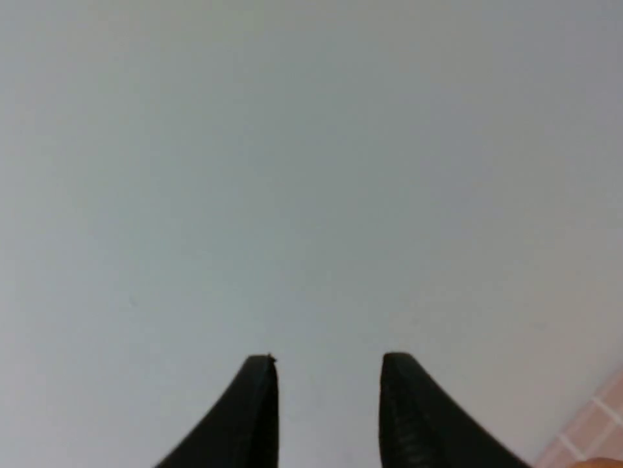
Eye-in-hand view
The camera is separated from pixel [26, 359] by 37.4cm.
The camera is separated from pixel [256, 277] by 37.8cm.
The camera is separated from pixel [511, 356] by 40.9cm.
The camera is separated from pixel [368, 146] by 37.0cm.
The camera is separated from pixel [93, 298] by 37.0cm.
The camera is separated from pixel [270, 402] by 10.2cm.
